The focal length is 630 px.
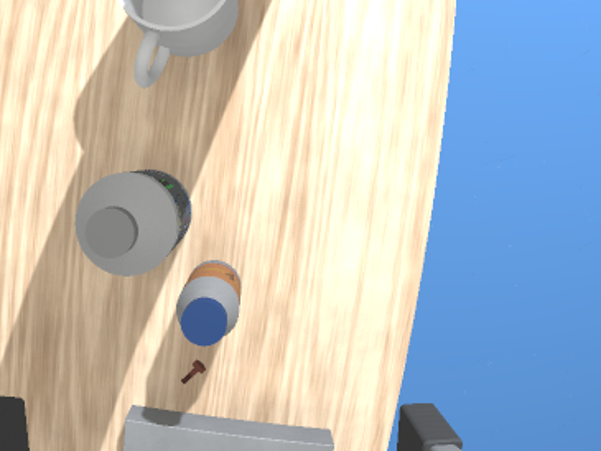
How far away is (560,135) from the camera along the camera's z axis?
530mm

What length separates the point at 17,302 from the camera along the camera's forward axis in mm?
509

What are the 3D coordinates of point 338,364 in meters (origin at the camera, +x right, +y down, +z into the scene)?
(0.033, 0.120, 0.536)

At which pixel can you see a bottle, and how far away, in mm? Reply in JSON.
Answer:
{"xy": [209, 303], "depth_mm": 399}

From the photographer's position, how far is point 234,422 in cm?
52.7

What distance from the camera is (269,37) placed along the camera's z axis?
1.647 feet

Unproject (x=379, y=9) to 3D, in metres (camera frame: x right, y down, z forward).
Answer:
(0.068, -0.181, 0.506)

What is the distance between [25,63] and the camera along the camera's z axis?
48.8 centimetres

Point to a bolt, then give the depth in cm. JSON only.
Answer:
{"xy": [195, 371], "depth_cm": 51.8}

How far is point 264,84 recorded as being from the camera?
506 mm

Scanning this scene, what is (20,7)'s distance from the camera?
48.2cm

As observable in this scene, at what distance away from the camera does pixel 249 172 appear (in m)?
0.513
